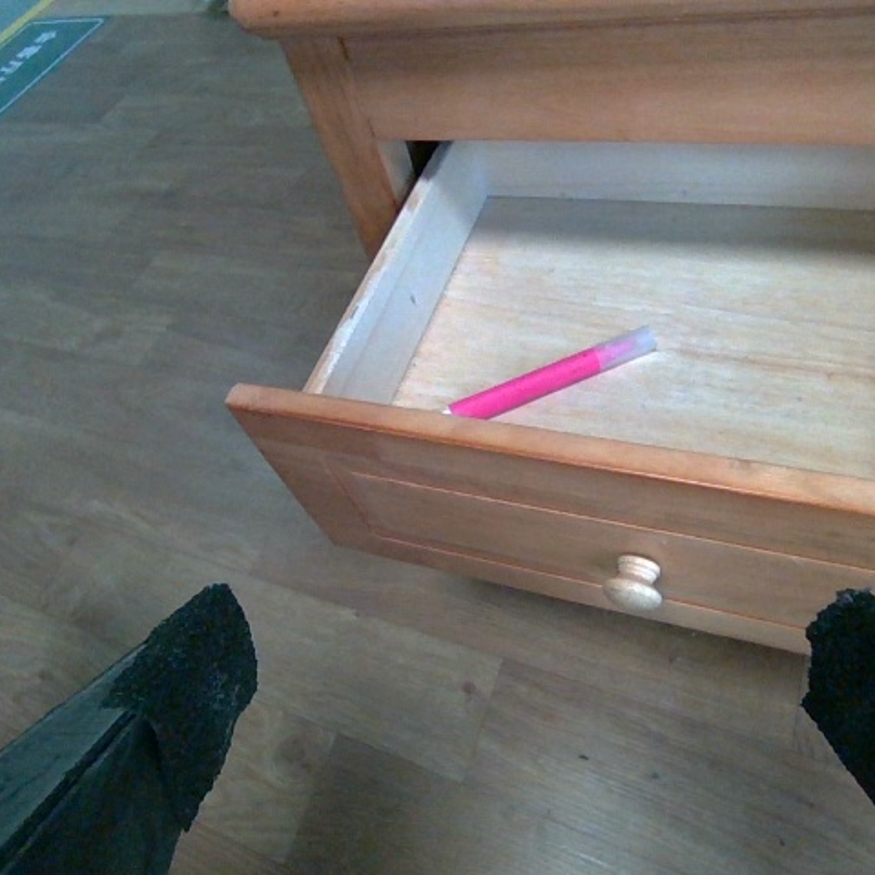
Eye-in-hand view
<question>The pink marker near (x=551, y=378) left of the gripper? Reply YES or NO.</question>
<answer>NO</answer>
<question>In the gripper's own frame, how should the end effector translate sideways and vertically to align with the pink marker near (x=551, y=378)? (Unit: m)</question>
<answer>The in-plane displacement from the gripper axis to the pink marker near (x=551, y=378) amounts to 0.047 meters right and 0.108 meters down.</answer>
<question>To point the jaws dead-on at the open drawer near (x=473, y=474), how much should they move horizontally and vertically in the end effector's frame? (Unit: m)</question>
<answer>Move the gripper 0.001 meters left and 0.093 meters down.</answer>
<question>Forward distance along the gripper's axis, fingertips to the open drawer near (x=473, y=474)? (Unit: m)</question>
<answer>0.182 meters along the approach axis.</answer>
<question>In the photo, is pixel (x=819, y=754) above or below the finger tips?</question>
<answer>In the photo, pixel (x=819, y=754) is below the finger tips.</answer>
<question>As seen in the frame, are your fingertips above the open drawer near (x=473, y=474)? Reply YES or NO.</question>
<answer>NO.</answer>
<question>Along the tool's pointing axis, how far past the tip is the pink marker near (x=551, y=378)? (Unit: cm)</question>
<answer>31.1 centimeters more.</answer>
